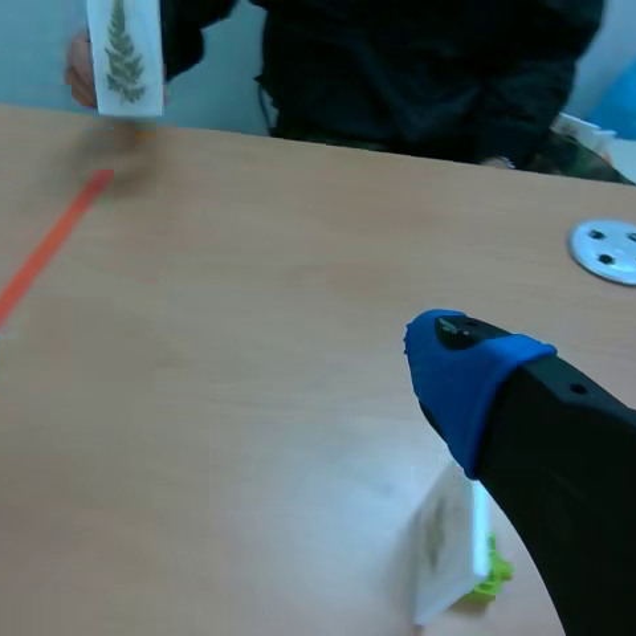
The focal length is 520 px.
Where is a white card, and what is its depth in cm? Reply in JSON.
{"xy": [125, 27], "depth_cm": 40.8}
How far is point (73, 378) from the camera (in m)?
0.38
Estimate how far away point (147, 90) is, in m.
0.44
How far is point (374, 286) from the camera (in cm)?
42.8
